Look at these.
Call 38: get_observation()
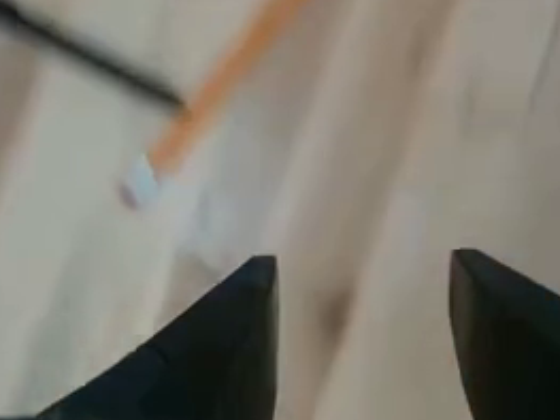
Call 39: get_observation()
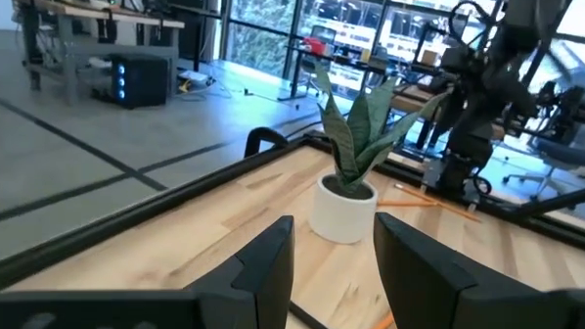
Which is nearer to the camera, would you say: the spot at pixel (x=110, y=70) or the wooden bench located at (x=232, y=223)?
the wooden bench located at (x=232, y=223)

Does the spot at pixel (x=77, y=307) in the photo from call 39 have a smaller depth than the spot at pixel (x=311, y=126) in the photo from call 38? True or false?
true

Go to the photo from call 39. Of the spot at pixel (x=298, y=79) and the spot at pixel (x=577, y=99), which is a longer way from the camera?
the spot at pixel (x=298, y=79)

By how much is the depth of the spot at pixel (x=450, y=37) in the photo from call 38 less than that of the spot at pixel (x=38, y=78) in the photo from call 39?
307.8 centimetres

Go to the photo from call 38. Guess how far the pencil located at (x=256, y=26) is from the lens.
31.5 centimetres

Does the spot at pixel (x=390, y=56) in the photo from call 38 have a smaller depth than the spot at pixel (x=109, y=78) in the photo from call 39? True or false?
true

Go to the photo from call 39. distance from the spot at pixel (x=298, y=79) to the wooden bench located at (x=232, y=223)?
495.1 centimetres

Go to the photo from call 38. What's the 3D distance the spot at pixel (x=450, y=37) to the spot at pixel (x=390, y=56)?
2.8 centimetres

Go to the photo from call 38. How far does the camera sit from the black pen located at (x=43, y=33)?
32.9 centimetres

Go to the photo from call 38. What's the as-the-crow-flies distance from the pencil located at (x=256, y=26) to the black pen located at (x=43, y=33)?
10.4 centimetres

